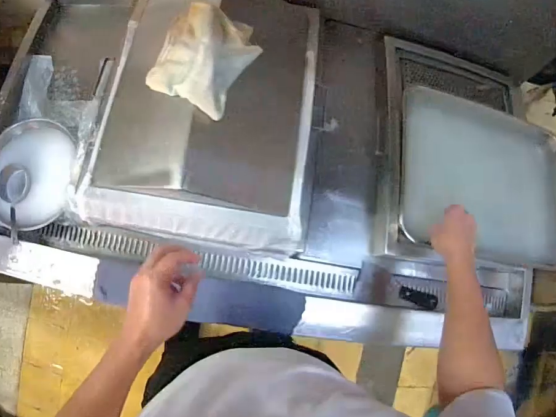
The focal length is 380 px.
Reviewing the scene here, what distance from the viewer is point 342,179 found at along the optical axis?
828 millimetres

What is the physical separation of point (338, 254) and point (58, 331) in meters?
1.225

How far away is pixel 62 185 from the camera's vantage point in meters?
0.680

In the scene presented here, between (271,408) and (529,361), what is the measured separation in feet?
6.870

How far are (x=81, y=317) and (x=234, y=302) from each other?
3.281 feet

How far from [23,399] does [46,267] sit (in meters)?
1.145

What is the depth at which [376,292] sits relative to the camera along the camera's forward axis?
0.773 m

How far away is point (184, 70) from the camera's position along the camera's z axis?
0.576 m

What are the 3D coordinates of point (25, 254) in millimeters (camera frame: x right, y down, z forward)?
(-501, 92, 632)

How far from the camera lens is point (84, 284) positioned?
2.080ft

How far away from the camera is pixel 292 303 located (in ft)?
2.297

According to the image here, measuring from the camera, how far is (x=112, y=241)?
2.313 feet

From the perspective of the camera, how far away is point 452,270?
52.8 centimetres

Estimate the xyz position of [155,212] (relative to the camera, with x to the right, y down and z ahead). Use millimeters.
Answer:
(-210, 7, 631)

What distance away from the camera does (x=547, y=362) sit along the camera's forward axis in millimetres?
1589

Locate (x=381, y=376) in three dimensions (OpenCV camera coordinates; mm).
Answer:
(431, 656, 1358)

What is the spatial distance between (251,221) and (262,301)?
16.2 cm
